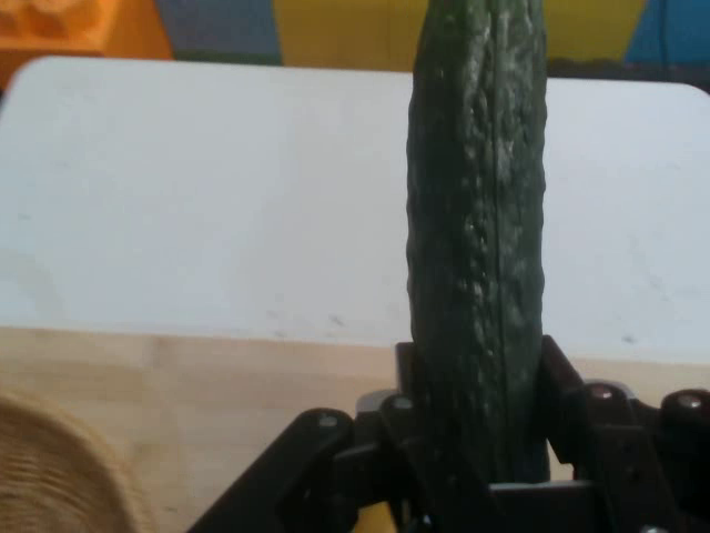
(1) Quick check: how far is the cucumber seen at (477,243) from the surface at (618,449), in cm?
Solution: The distance is about 5.2 cm.
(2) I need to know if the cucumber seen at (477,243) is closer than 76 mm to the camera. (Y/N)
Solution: N
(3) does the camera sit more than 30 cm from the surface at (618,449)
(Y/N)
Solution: N
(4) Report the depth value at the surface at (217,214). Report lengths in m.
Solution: About 0.521 m from the camera.
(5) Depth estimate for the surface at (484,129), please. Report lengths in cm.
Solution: I'd estimate 14.3 cm.
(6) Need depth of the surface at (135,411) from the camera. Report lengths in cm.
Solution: That's 41.8 cm.
